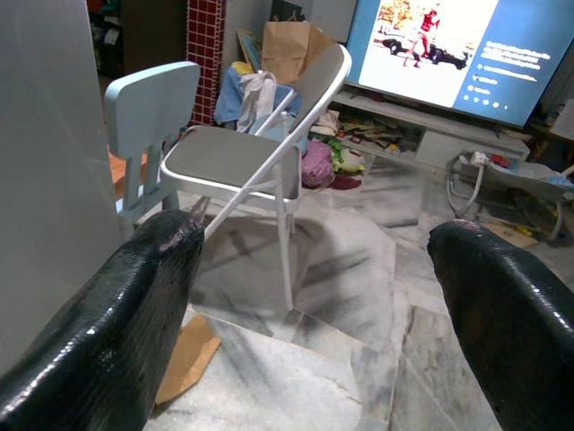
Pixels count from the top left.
For this image, is the camera closer to the point at x=406, y=240 or not, when compared with the point at x=426, y=354?
no

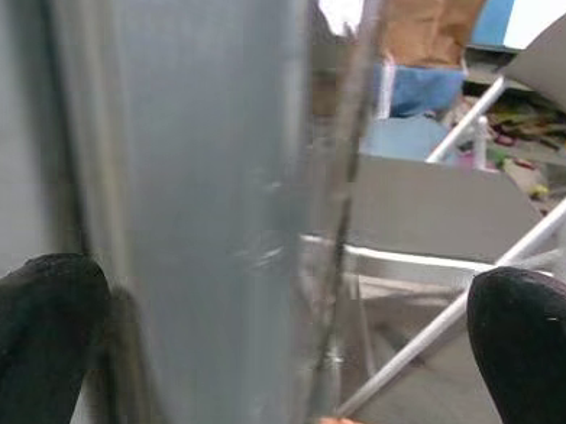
For this image, is the camera closer to the point at x=117, y=210 or not, when compared with the point at x=507, y=233?
yes

